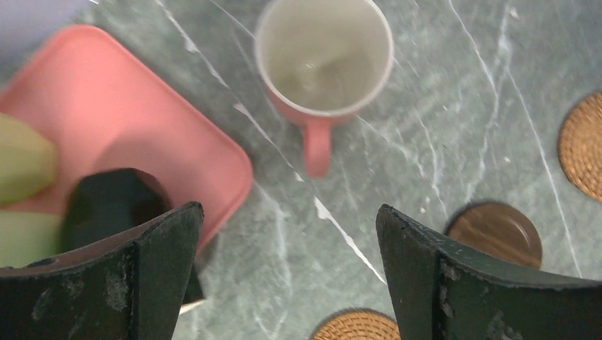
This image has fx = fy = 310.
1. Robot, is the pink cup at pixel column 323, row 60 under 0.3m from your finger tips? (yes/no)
Yes.
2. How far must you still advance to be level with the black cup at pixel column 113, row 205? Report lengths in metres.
~0.03m.
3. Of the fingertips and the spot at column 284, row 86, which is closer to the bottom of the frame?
The fingertips.
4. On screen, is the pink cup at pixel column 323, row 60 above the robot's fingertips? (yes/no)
Yes.
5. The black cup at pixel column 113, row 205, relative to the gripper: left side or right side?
Left.
